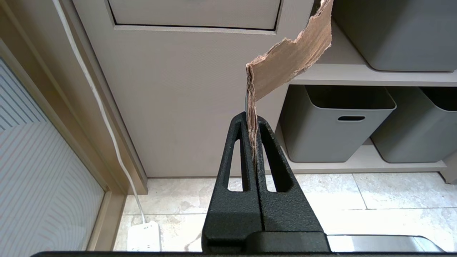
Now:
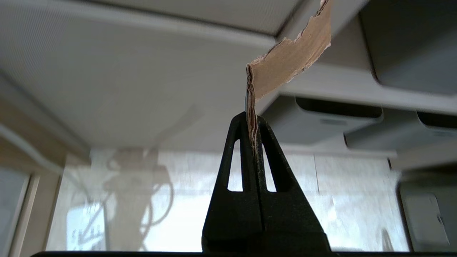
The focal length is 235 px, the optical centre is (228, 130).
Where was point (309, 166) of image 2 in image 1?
[349, 184]
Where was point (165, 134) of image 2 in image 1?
[208, 147]
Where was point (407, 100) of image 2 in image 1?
[405, 79]
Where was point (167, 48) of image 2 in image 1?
[207, 45]
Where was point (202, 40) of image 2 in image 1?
[227, 34]
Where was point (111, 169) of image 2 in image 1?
[164, 195]
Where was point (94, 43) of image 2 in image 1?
[165, 47]
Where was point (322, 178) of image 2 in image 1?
[368, 196]
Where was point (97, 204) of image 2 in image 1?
[152, 224]
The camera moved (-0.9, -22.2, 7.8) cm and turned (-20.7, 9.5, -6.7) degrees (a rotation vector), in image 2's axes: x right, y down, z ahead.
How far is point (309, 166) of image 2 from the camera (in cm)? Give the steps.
In image 1: (349, 184)
Lens distortion: small
With the camera's turn undone = (349, 184) rotated by (20.7, -9.5, 6.7) degrees = (299, 108)
Parallax in y = 108 - 166 = -58 px
Pixels from centre = 108 - 130 = -22 px
Depth = (focal length · move down - pixels from centre · move ahead) / parallax = (235 · (-22.2) - (-22) · 7.8) / (-58) = (-5217 - (-171.6)) / (-58) = -5045.4 / (-58) = 87.0 cm
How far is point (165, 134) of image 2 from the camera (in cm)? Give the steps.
In image 1: (208, 147)
Lens distortion: small
With the camera's turn undone = (208, 147) rotated by (20.7, -9.5, 6.7) degrees = (169, 54)
Parallax in y = 54 - 134 = -80 px
Pixels from centre = 54 - 130 = -76 px
Depth = (focal length · move down - pixels from centre · move ahead) / parallax = (235 · (-22.2) - (-76) · 7.8) / (-80) = (-5217 - (-592.8)) / (-80) = -4624.2 / (-80) = 57.8 cm
